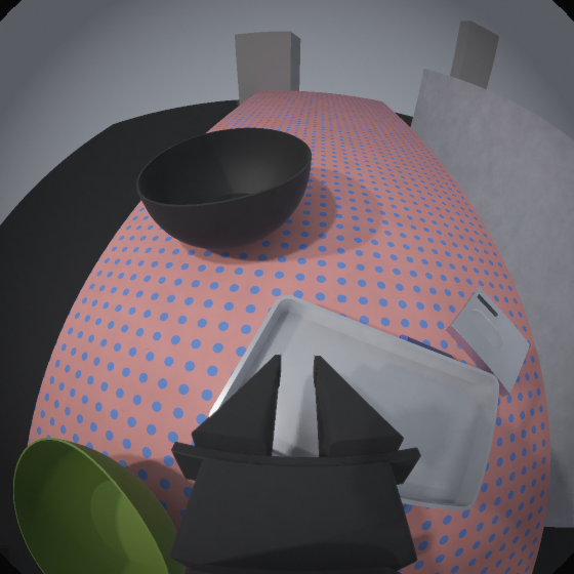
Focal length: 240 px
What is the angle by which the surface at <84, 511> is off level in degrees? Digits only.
45
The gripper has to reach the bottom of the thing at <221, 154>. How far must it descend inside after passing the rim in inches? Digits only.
4.2
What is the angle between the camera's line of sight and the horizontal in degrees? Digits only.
55
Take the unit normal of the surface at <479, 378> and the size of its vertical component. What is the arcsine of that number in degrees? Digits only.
2
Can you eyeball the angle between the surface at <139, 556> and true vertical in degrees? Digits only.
90
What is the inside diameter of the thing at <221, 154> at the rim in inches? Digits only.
8.9
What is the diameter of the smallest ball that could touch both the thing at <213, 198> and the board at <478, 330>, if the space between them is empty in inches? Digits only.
9.3
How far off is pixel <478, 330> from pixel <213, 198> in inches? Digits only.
17.8
